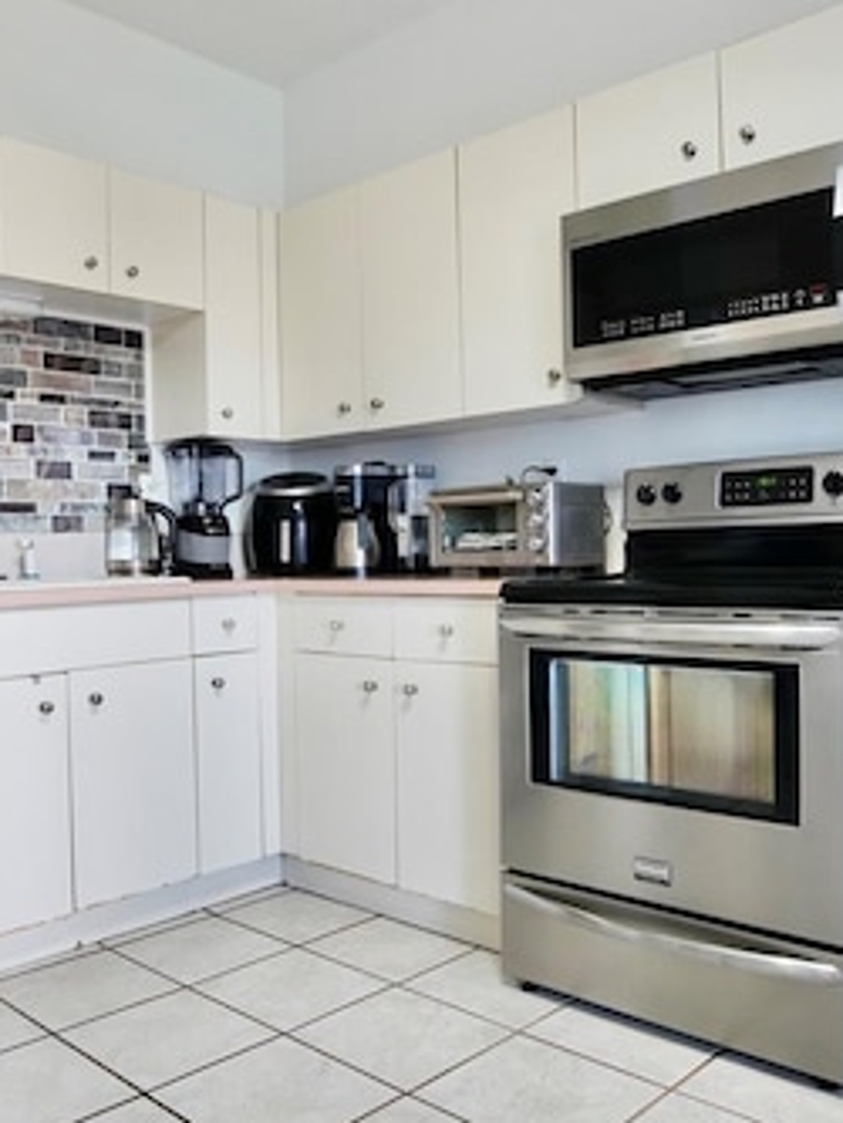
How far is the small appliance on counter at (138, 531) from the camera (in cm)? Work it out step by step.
Endpoints: (132, 486), (132, 576)
Physical size ≈ 29.5 cm
Size in pixels = 576 - 486 = 90 px
Focal length ≈ 1030 px
Depth = focal length × physical size / size in pixels = 1030 × 29.5 / 90 = 337.6 cm
